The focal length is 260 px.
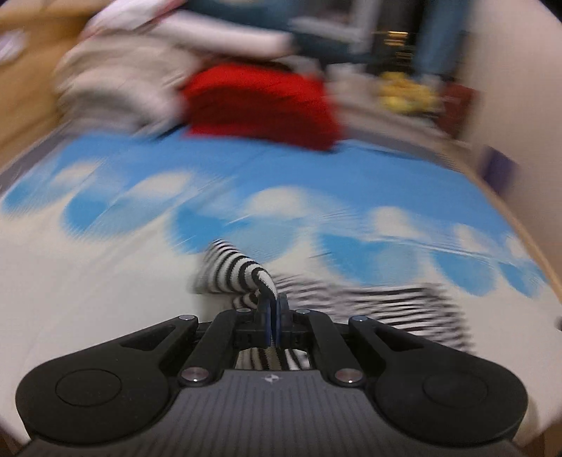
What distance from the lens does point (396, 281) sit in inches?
19.31

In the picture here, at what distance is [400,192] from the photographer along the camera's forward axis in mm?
814

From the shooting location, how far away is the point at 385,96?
132.8cm

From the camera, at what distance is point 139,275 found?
39.6 cm

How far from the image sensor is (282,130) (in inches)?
34.45

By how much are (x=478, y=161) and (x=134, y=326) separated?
1844 millimetres

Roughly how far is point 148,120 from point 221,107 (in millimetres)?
263

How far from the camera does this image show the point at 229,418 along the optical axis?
0.149 feet

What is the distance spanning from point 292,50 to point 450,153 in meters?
1.187

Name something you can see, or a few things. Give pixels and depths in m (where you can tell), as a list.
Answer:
- bed sheet [105, 298]: 0.344 m
- striped garment [246, 270]

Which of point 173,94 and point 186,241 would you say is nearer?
point 186,241

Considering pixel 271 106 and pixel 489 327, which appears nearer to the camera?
pixel 489 327

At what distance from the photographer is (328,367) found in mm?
63

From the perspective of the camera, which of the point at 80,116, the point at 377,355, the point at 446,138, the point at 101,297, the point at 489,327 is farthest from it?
the point at 446,138

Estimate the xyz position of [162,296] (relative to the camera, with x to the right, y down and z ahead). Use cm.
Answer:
(-17.4, 9.5, 37.5)

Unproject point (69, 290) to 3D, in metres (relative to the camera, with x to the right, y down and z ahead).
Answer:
(-0.340, 0.092, 0.333)

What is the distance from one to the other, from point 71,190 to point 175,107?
1.515ft

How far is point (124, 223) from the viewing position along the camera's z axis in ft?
1.585
